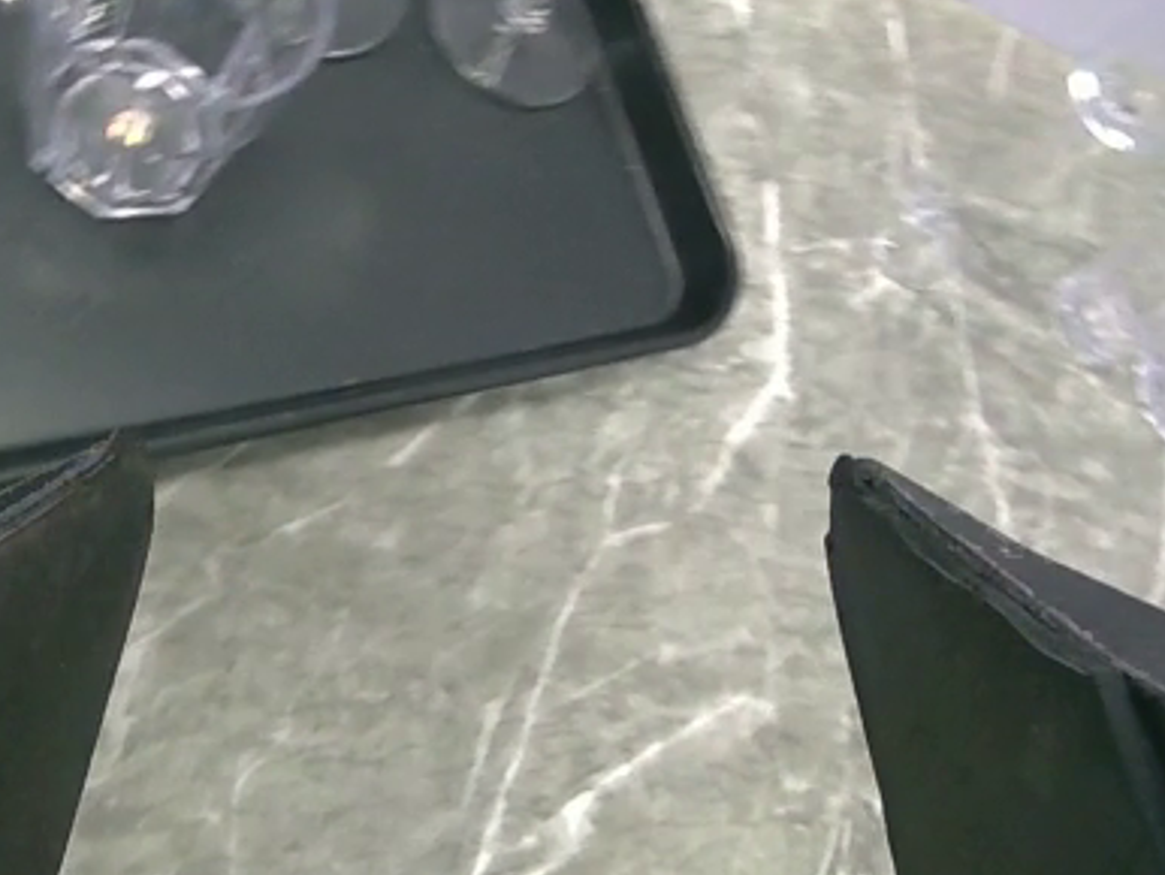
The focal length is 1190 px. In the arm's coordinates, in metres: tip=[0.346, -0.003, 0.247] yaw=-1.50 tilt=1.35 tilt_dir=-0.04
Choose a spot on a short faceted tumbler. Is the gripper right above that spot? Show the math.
Short faceted tumbler: at (158, 64)
Going straight down, the gripper lands at: (143, 706)
Error right in the image: about -0.029 m
Error up in the image: about 0.207 m
Image right, in the arm's axes = (cos(yaw), sin(yaw)) = (cos(-1.50), sin(-1.50)) = (0.071, -0.997)
Image up, in the arm's axes = (-sin(yaw), cos(yaw)) = (0.997, 0.071)
Move = error right * image right + error up * image up = -0.029 * (0.071, -0.997) + 0.207 * (0.997, 0.071) = (0.204, 0.044) m
Goal = tip + move = (0.346, -0.003) + (0.204, 0.044) = (0.550, 0.041) m
Length of the move = sqrt(0.204^2 + 0.044^2) = 0.209 m
Lined up (within 0.02 m)? 0.209 >= 0.02, so no
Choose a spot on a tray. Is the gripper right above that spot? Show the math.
Tray: at (421, 239)
Going straight down, the gripper lands at: (143, 706)
Error right in the image: about 0.072 m
Error up in the image: about 0.168 m
Image right, in the arm's axes = (cos(yaw), sin(yaw)) = (cos(-1.50), sin(-1.50)) = (0.071, -0.997)
Image up, in the arm's axes = (-sin(yaw), cos(yaw)) = (0.997, 0.071)
Move = error right * image right + error up * image up = 0.072 * (0.071, -0.997) + 0.168 * (0.997, 0.071) = (0.173, -0.060) m
Goal = tip + move = (0.346, -0.003) + (0.173, -0.060) = (0.519, -0.063) m
Length of the move = sqrt(0.173^2 + (-0.060)^2) = 0.183 m
Lined up (within 0.02 m)? 0.183 >= 0.02, so no
